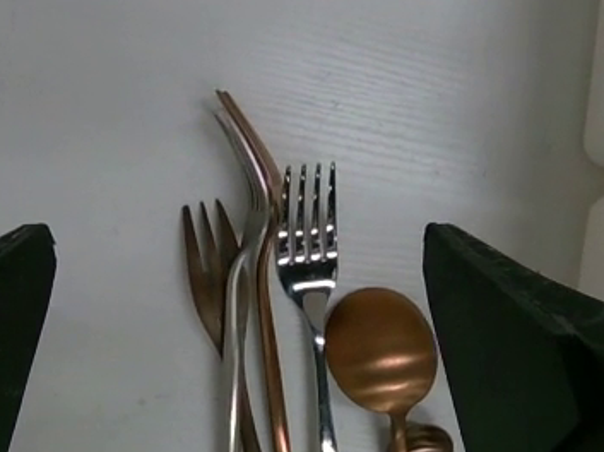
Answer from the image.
1. Cropping steadily from the right border, which object starts losing pixels first: the long copper fork at (267, 336) or the copper spoon at (382, 351)?
the copper spoon
2. In a mirrored copy of this image, which would be further right, the long copper fork at (267, 336) or the copper spoon at (382, 351)?
the long copper fork
